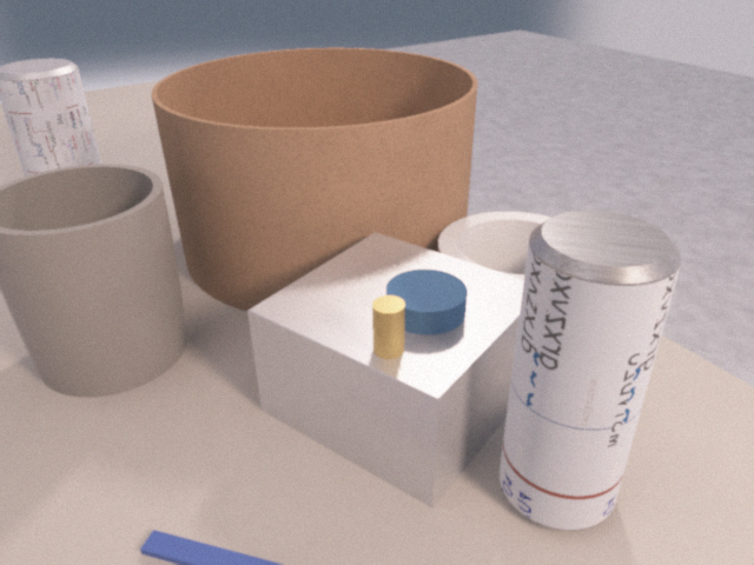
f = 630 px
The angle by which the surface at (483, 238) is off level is 90 degrees.
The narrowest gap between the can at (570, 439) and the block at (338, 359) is 1.4 centimeters.
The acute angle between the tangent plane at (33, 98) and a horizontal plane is 90 degrees.
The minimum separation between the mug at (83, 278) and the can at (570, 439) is 19.8 centimeters.
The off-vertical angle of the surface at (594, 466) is 0 degrees.
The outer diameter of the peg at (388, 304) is 1.4 centimeters.
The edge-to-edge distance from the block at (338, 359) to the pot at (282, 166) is 0.9 centimeters.
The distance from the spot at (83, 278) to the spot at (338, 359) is 13.9 centimeters.
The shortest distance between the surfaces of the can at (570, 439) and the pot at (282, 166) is 14.4 centimeters.
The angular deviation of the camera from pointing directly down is 59 degrees.
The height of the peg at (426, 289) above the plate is 1.3 centimeters.
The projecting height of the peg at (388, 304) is 2.4 centimeters.
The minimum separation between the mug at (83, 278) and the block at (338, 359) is 6.8 centimeters.
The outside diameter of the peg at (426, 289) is 3.9 centimeters.
